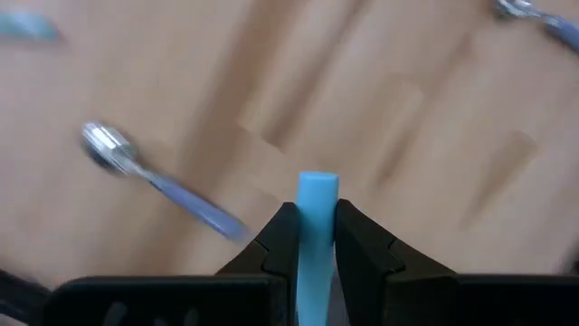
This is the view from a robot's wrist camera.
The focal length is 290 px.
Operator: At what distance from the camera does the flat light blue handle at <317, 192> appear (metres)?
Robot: approximately 0.093 metres
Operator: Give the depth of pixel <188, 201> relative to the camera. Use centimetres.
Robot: approximately 25.7 centimetres
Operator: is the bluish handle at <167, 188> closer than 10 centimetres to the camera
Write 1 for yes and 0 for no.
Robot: 0
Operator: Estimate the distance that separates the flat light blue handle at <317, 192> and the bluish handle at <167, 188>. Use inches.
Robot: approximately 7.8 inches
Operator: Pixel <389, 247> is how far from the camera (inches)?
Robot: approximately 2.7 inches
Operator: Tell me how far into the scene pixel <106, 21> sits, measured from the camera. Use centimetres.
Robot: approximately 23.7 centimetres
